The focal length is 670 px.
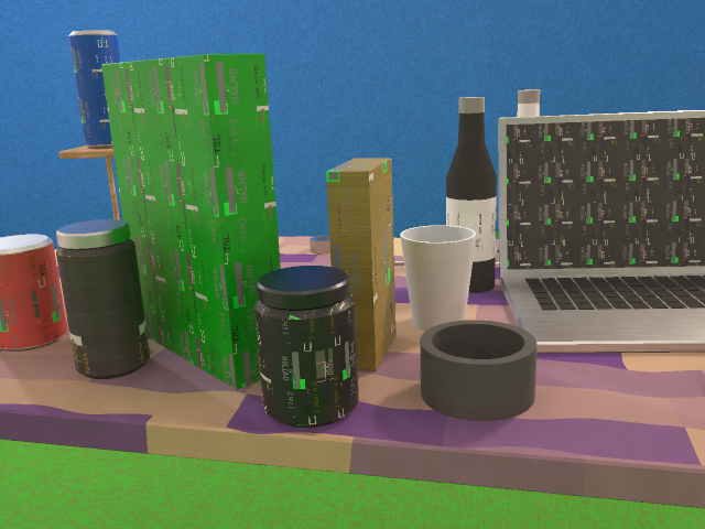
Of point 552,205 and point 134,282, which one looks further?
point 552,205

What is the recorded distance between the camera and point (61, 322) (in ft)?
2.371

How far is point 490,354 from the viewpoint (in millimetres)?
594

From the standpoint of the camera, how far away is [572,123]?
81.4cm

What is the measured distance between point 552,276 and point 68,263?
55.4 cm

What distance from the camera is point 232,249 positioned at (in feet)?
1.848

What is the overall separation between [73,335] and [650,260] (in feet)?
2.160

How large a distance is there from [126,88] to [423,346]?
366 mm

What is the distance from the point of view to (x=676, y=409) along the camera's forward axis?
1.730 ft

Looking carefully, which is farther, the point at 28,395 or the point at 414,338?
the point at 414,338

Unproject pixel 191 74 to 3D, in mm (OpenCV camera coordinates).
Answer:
(-129, -151, 534)

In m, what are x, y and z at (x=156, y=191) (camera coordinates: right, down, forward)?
(-0.183, -0.069, 0.627)

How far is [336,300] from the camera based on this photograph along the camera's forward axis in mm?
504

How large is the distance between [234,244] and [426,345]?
0.181 meters

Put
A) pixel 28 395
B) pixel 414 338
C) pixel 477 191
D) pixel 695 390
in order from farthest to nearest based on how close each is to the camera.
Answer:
pixel 477 191, pixel 414 338, pixel 28 395, pixel 695 390

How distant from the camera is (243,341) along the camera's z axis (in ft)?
1.928

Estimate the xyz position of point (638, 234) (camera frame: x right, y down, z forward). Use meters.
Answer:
(0.349, -0.037, 0.820)

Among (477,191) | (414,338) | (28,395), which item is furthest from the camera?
(477,191)

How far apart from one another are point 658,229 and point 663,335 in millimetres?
223

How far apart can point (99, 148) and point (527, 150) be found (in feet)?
1.693

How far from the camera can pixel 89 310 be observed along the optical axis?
1.970ft

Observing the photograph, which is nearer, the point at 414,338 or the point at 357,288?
the point at 357,288

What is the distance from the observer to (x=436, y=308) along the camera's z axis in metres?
0.690
